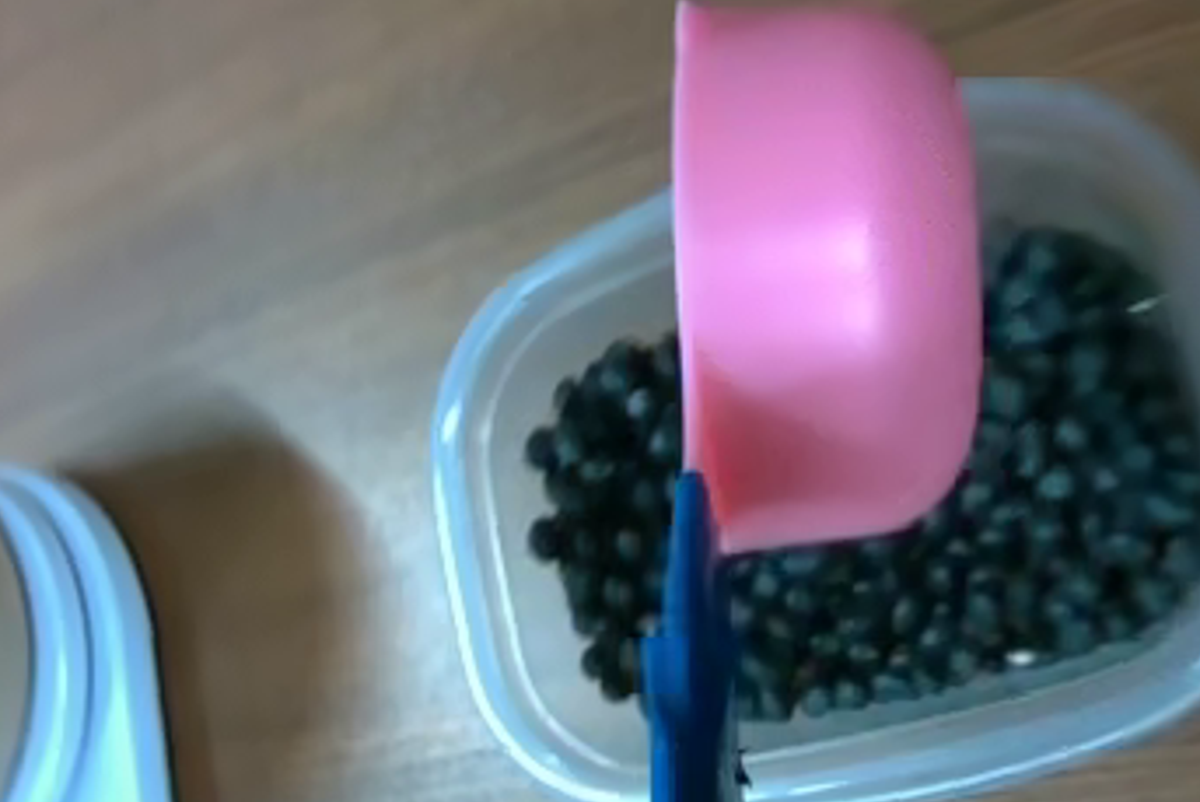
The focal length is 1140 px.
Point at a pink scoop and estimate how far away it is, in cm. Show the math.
Pixel: (820, 148)
Opposite edges: (676, 278), (977, 278)
Apparent size = 977 - 676 = 301 px
Actual size ≈ 3.5 cm
Depth = focal length · actual size / apparent size = 1140 · 3.5 / 301 = 13.3 cm
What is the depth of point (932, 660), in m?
0.235
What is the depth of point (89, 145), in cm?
42.0
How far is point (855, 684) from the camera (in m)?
0.240
